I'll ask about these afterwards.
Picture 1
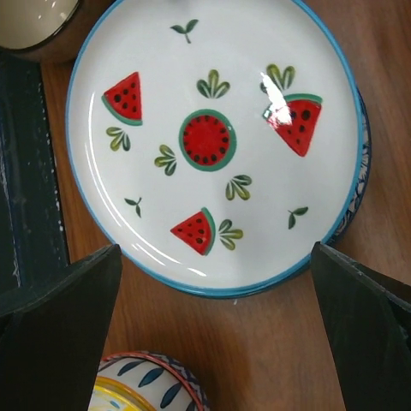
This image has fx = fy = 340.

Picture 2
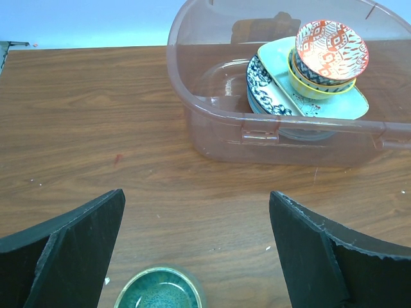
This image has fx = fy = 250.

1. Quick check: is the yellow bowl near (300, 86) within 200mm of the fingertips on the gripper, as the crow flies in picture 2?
no
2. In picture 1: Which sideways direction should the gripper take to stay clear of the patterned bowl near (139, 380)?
right
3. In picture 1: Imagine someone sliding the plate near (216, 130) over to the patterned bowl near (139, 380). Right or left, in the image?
left
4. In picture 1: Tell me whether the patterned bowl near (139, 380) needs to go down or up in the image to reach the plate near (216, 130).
up
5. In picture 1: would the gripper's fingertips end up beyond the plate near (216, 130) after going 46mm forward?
no
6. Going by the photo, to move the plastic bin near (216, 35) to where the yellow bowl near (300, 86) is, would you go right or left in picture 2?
right
